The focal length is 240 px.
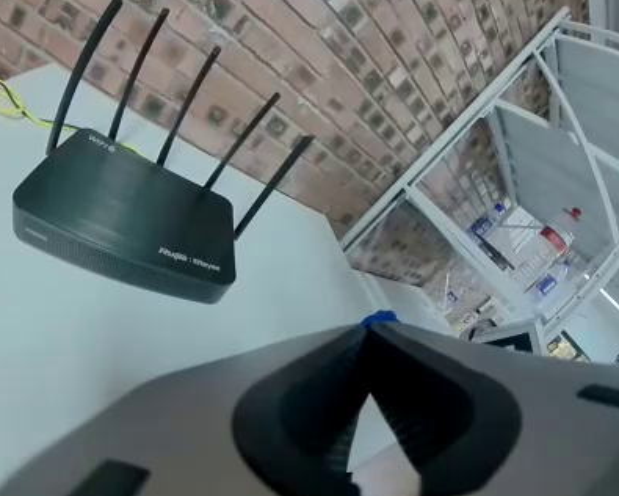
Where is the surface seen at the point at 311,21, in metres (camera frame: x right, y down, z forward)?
(-0.027, -0.476, 0.373)

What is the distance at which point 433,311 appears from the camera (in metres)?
1.313

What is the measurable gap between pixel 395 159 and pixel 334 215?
28.6 cm

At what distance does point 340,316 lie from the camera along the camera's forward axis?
46.4 centimetres

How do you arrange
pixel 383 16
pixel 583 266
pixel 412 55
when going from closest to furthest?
1. pixel 383 16
2. pixel 412 55
3. pixel 583 266

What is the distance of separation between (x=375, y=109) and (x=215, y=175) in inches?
17.94

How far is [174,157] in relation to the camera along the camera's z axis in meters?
0.450

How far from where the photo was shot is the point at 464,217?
109.3cm

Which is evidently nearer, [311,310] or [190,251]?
[190,251]

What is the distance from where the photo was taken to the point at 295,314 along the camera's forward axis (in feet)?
1.289

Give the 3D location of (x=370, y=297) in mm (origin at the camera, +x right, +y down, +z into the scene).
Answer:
(241, 207, 948)

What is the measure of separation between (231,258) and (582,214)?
3.822ft

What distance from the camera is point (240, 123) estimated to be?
51.5 centimetres

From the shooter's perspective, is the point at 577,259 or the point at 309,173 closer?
the point at 309,173

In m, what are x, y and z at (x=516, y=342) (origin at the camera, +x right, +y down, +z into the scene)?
(0.189, 0.103, 0.171)

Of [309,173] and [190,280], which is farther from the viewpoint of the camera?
[309,173]

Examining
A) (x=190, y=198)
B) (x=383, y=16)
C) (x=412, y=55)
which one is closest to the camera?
(x=190, y=198)

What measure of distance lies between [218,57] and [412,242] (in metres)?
1.064

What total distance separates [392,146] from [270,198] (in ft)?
1.339

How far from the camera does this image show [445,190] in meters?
0.892

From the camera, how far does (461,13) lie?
36.5cm

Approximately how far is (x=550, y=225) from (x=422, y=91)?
0.618m

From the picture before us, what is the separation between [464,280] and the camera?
1829 mm
